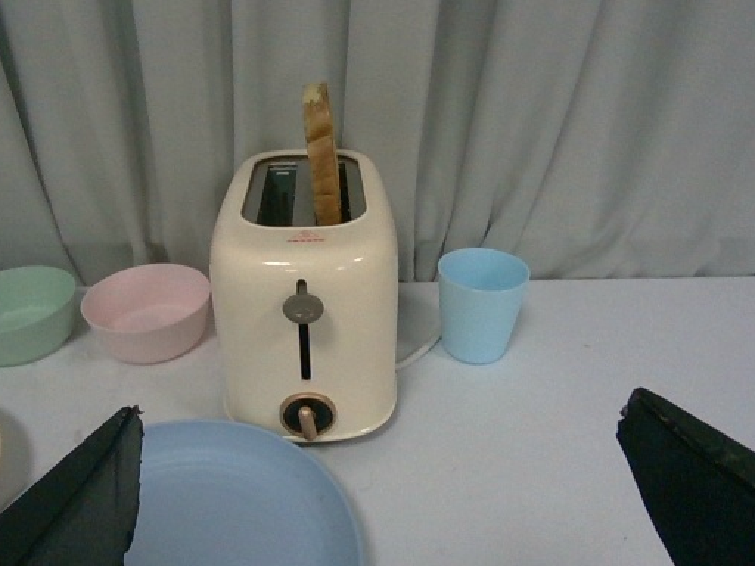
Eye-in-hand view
Measured from the fingertips, the blue plate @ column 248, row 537 is 30.9 cm away.
Relative to the end effector, the toaster falls on the left.
The toaster appears at a camera distance of 36.4 cm.
